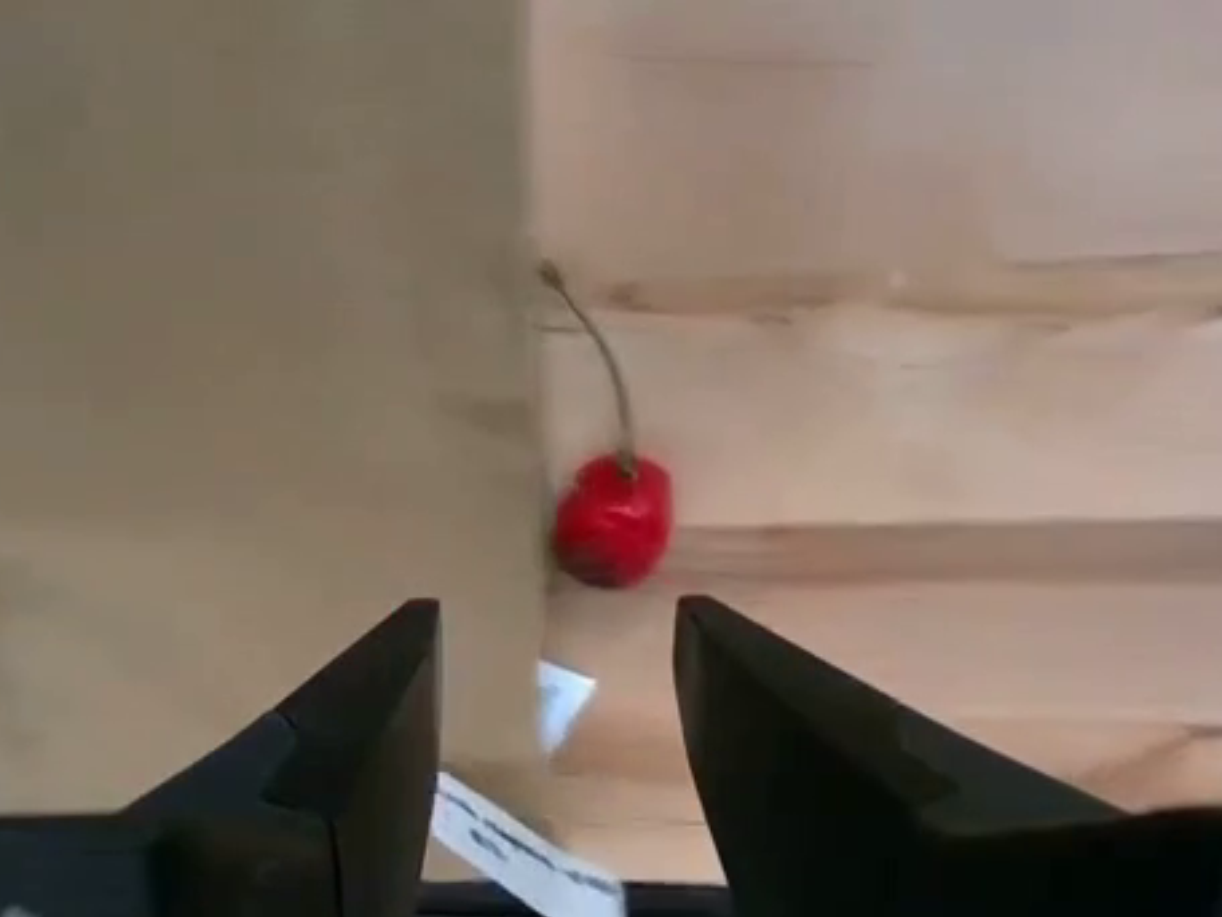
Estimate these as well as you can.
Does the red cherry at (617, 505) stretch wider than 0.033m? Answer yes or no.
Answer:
no
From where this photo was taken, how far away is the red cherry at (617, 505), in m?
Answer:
about 0.137m
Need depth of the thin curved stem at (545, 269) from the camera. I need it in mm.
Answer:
about 135mm
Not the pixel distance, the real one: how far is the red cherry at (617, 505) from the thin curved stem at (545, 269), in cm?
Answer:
about 3.8cm
